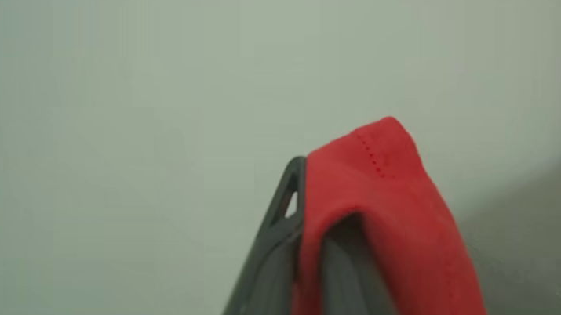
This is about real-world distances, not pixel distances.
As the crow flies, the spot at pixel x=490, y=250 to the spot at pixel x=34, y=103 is 66.8 cm.
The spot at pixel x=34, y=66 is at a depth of 46.8 cm.
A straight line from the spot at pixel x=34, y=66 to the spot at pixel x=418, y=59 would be 60.2 cm long.
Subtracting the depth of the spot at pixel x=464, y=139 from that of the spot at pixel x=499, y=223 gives -17.6 cm.
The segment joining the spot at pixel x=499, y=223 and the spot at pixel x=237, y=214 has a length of 43.7 cm.
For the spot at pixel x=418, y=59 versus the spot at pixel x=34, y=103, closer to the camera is the spot at pixel x=34, y=103.
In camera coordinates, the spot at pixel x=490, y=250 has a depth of 56.3 cm.
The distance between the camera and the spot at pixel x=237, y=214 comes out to 61.8 cm.
